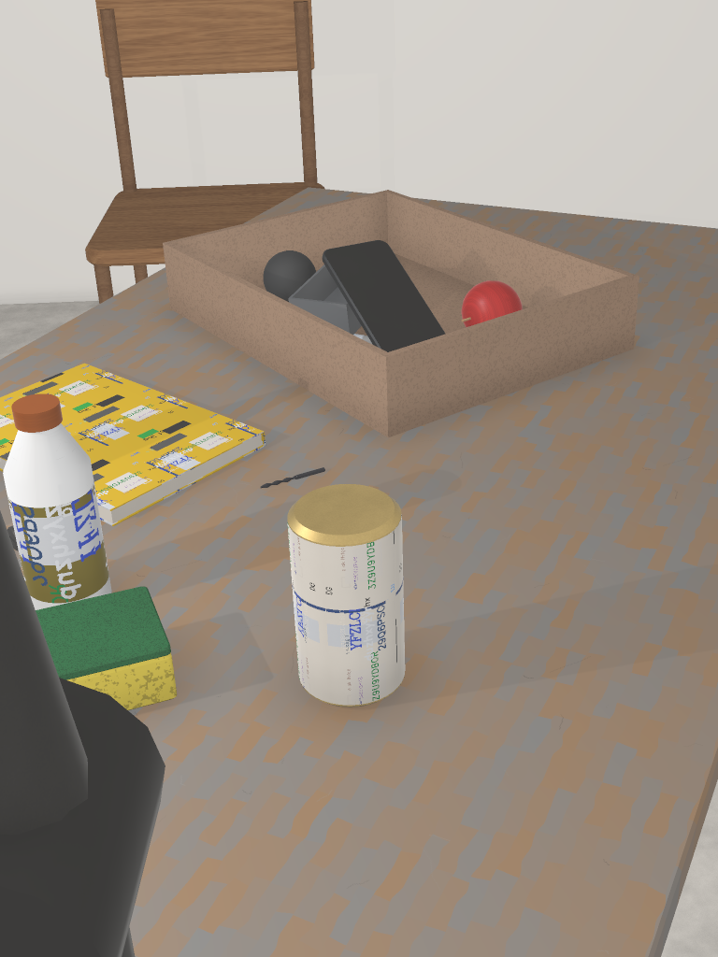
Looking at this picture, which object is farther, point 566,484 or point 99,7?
point 99,7

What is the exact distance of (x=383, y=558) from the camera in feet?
2.241

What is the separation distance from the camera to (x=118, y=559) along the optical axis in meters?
0.885

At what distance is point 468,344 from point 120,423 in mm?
310

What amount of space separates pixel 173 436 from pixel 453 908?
0.535 metres

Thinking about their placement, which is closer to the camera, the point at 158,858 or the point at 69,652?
the point at 158,858

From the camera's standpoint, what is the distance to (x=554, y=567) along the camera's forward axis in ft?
2.804

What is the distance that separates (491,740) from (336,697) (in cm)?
9.5

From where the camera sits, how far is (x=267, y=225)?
1352 millimetres

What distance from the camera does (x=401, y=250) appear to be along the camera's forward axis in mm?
1443

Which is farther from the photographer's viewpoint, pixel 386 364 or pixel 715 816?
pixel 715 816

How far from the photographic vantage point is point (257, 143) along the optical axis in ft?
10.144

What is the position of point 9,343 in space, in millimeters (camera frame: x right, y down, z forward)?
(-878, -340, 3044)

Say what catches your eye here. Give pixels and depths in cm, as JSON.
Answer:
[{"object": "book", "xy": [136, 437], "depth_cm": 102.4}, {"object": "can", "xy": [348, 593], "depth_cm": 68.5}]

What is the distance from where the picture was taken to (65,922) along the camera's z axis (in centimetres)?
36.0

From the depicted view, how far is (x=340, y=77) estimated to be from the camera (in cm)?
301.6

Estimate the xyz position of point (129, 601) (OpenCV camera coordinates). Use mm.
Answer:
(-145, 78, 766)

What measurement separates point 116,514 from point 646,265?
2.457ft
